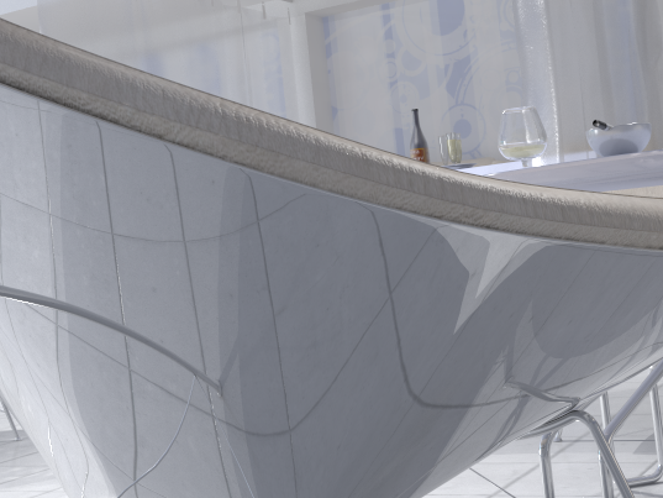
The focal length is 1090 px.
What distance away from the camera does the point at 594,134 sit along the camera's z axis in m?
1.33

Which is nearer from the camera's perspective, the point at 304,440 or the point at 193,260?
the point at 193,260

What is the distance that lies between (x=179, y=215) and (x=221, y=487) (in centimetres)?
26

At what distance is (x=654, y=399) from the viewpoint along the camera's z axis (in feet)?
6.25

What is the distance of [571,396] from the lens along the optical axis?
970mm

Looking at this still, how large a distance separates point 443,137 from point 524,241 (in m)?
4.22

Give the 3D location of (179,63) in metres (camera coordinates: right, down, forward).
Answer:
(-0.76, -0.93, 5.53)

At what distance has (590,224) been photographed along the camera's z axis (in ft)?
2.59

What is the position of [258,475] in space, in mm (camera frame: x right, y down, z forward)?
(-57, 179, 895)

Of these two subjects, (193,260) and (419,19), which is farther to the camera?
(419,19)

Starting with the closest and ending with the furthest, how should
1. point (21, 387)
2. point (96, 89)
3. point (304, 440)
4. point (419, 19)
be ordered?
point (96, 89) < point (304, 440) < point (21, 387) < point (419, 19)

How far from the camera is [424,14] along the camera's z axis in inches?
247

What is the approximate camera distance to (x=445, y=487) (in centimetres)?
208

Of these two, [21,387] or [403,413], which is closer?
[403,413]

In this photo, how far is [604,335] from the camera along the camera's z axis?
2.96 ft

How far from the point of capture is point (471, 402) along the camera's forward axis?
34.3 inches

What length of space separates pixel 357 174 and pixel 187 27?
509 cm

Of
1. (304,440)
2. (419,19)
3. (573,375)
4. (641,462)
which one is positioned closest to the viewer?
(304,440)

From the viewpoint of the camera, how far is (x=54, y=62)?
30.3 inches

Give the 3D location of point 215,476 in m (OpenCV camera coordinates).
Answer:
(-0.09, 0.18, 0.92)

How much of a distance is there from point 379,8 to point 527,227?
5833mm

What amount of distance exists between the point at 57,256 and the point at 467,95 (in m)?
5.47

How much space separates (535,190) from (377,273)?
131 mm
